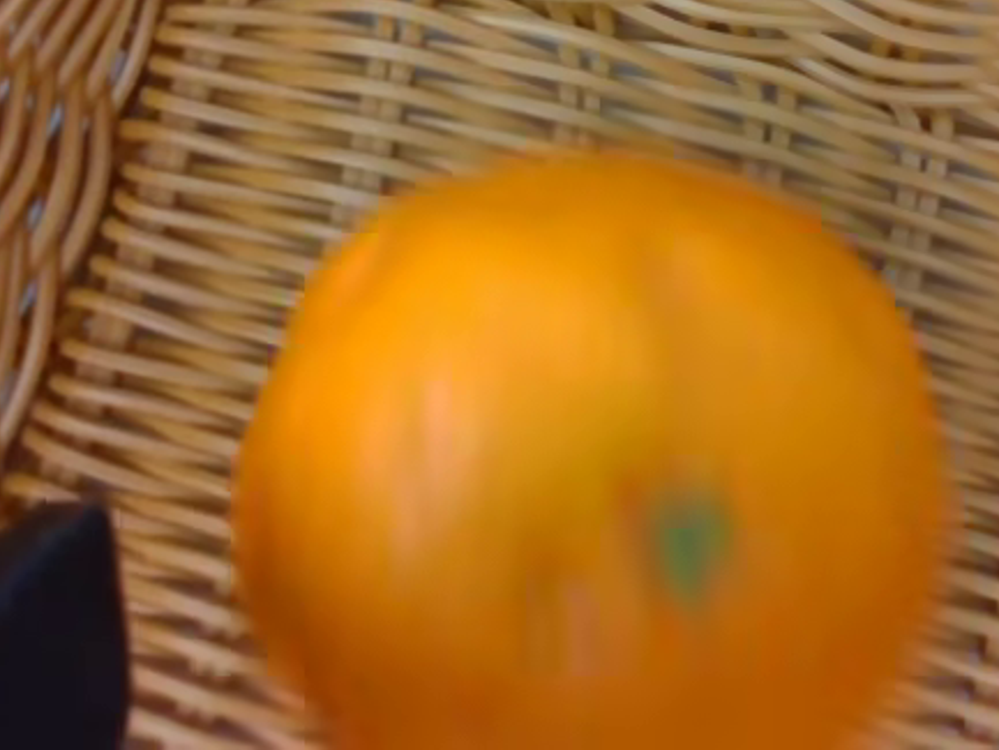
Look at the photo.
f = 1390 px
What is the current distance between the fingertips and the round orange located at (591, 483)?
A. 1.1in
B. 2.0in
A
